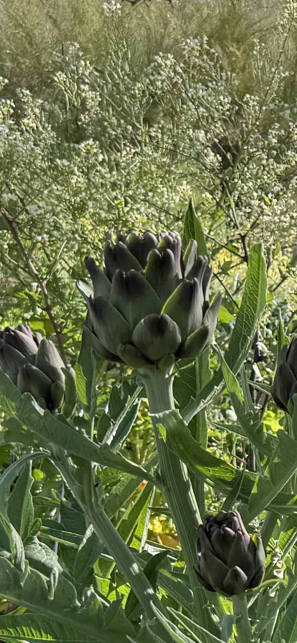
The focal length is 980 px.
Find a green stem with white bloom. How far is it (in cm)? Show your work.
Location: (175, 479)
Endpoints: (152, 367), (206, 624)
Apparent size = √((206 − 152)² + (624 − 367)²) = 263 px
Actual size ≈ 19.5 cm
Depth = focal length × actual size / apparent size = 980 × 19.5 / 263 = 72.7 cm
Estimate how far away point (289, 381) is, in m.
0.720
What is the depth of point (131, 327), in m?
0.709
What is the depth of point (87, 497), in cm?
72.2
